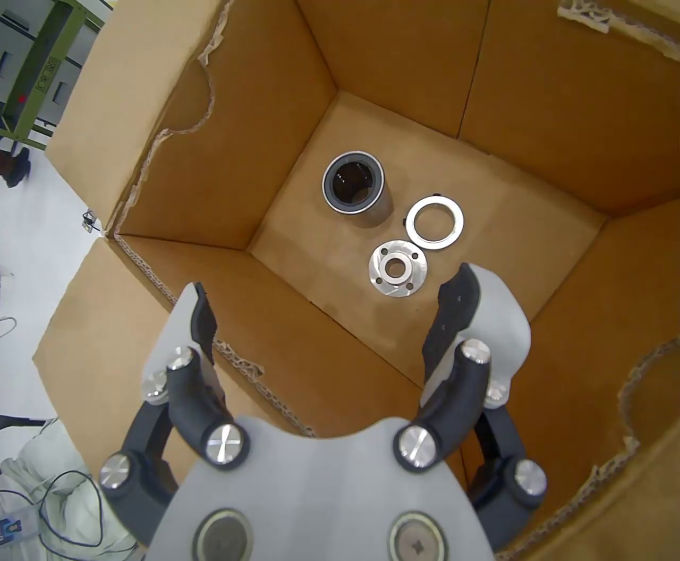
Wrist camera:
Not the pixel distance, the real one: how far is the spot at x=475, y=39 from the short metal cylinder located at x=352, y=186? Reply in plain English.
=> About 13.2 centimetres.
Estimate the distance from the camera to the short metal cylinder located at x=352, y=186. Reply in plain English.
=> The depth is 23.5 centimetres.
Depth-wise, which is further back, the spot at x=140, y=138 or the spot at x=422, y=237? Reply in plain English.
=> I'd go with the spot at x=422, y=237.
Which is closer: the spot at x=475, y=39, the spot at x=426, y=151? Reply in plain English.
=> It looks like the spot at x=475, y=39 is nearer.
Tell me which of the spot at x=494, y=92 and the spot at x=316, y=77 sits nearer to the lens. Reply in plain English.
=> The spot at x=494, y=92 is closest.
Under 50 centimetres from the camera, the spot at x=381, y=346? Return a boolean.
=> true
